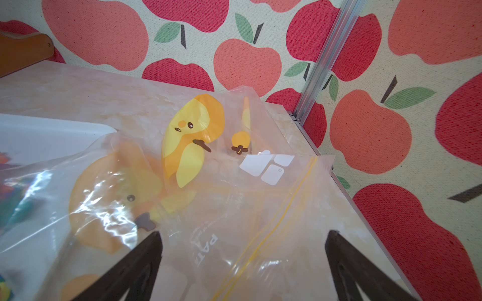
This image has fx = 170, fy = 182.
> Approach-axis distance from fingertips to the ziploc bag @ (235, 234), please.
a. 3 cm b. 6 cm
b
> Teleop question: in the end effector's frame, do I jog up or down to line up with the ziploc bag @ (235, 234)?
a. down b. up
a
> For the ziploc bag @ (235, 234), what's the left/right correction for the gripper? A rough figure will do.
1 cm to the left
